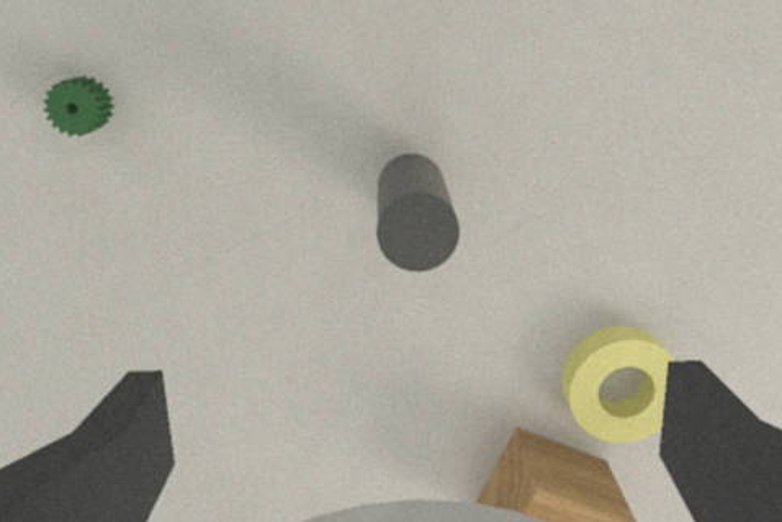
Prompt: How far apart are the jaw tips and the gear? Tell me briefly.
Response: The gear lies roughly 29.4 centimeters from the fingertips.

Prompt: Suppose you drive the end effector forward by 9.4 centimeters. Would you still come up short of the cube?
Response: Yes

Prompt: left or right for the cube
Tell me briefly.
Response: Measured against the claw, the cube lies right.

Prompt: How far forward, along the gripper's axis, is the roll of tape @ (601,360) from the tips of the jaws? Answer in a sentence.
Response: Measured along the approach axis, the fingertips are short of the roll of tape by 25.4 centimeters.

